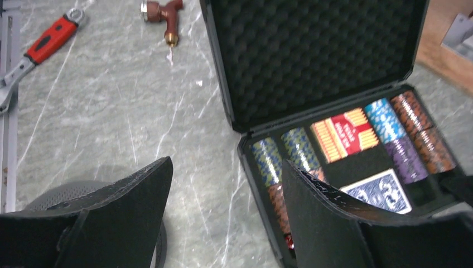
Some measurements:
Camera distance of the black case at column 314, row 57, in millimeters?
371 millimeters

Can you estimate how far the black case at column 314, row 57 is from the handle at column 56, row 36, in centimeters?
46.5 centimeters

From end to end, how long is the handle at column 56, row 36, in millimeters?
104 millimeters

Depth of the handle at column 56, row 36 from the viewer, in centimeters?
44.3 centimeters

